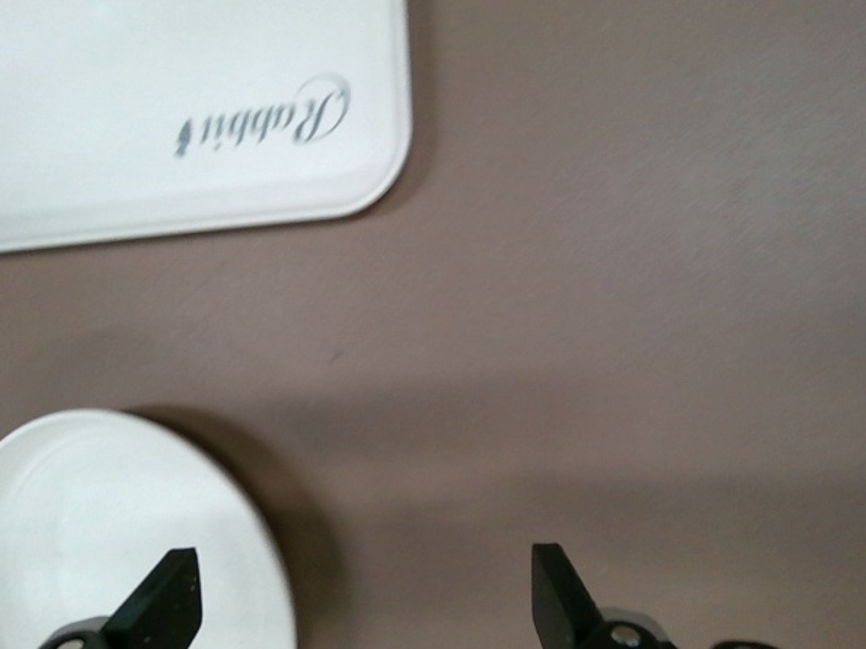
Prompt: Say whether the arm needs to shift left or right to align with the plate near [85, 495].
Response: left

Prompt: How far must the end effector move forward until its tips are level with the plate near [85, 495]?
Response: 11.7 centimeters

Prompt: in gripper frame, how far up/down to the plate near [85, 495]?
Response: down: 2.6 centimeters

